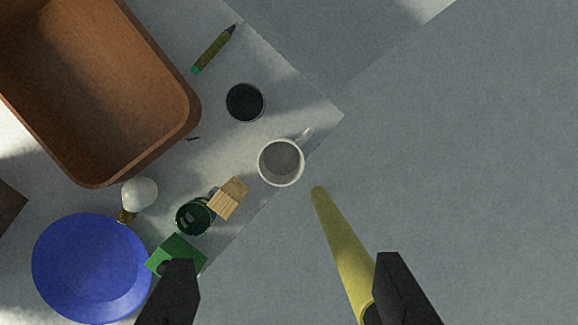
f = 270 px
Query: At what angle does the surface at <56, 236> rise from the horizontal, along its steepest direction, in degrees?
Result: 28
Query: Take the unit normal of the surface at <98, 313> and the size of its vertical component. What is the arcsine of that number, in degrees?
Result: 62
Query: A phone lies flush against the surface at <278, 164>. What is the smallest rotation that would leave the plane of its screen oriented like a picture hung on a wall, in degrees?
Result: 90
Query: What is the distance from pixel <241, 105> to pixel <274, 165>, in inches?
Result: 5
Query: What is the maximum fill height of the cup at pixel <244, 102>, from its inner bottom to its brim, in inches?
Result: 3
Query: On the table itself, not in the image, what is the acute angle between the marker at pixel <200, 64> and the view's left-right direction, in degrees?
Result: 47
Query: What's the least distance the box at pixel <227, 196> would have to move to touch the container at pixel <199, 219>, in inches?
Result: 1
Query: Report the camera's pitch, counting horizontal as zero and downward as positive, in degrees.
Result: 83
